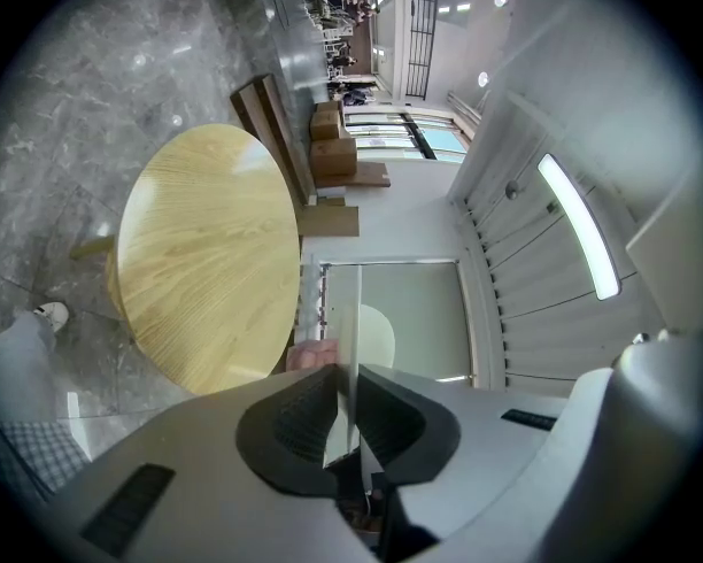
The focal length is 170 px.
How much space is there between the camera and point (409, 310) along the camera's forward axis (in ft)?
7.64

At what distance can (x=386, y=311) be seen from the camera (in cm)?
232.9

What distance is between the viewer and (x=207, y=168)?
0.19 m

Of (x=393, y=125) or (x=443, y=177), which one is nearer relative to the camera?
(x=443, y=177)

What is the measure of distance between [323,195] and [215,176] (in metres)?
2.91

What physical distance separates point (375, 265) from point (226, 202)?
2388mm

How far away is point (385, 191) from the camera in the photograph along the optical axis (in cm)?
282.9

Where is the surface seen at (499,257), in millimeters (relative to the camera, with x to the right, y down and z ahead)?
(2003, -316, 1957)

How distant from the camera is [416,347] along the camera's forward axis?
2.17 meters

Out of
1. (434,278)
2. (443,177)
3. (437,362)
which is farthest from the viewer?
(443,177)

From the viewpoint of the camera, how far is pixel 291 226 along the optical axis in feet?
1.89

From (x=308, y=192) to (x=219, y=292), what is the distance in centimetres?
269.5

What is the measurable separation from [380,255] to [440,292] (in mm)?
1038

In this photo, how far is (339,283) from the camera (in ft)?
8.08

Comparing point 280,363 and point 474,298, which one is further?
point 474,298

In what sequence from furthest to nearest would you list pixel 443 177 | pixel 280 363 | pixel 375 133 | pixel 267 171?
pixel 375 133 → pixel 443 177 → pixel 280 363 → pixel 267 171

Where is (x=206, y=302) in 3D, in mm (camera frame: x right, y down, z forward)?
(-223, 33, 218)

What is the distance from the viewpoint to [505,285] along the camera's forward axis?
1841 mm

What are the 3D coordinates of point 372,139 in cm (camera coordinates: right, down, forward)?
(61.2, -387.8, 395.5)

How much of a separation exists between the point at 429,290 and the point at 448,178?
237.6 centimetres

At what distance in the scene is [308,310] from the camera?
6.606 ft

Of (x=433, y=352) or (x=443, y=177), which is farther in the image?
(x=443, y=177)

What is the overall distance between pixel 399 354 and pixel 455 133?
259.68 inches
